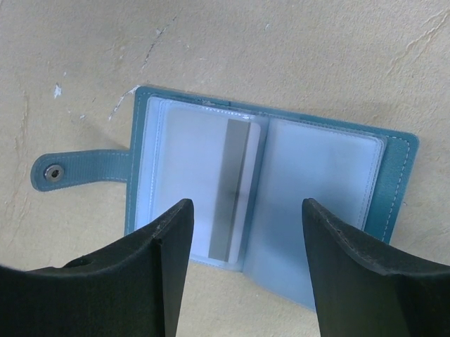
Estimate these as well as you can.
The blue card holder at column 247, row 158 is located 1.2 in from the end effector's fingertips.
